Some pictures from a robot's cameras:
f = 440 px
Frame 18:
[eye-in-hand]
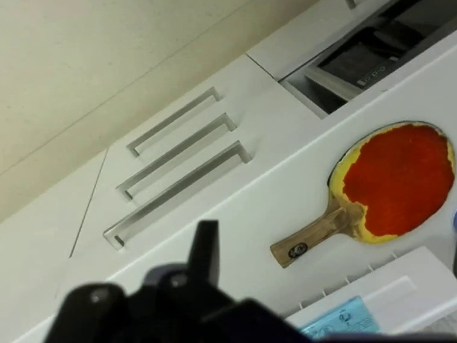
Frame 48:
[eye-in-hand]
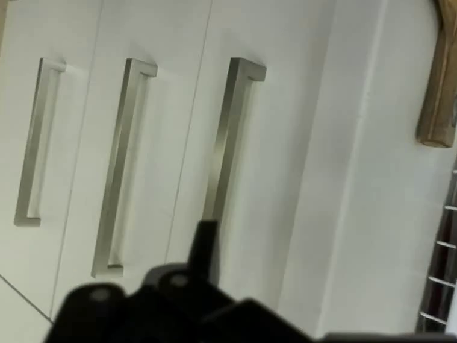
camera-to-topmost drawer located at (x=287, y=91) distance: 14 inches
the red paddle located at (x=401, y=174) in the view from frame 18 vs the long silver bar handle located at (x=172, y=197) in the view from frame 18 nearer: The red paddle
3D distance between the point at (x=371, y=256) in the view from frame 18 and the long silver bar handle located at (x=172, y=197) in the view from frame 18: 11 inches
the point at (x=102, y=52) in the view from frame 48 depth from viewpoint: 24 inches
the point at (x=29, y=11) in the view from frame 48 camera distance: 32 inches
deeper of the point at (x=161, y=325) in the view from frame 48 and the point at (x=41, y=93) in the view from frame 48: The point at (x=41, y=93) in the view from frame 48
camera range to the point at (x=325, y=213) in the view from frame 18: 21 inches
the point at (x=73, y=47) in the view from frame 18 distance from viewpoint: 53 inches
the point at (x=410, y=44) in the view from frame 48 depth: 13 inches
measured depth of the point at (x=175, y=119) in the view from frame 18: 40 inches
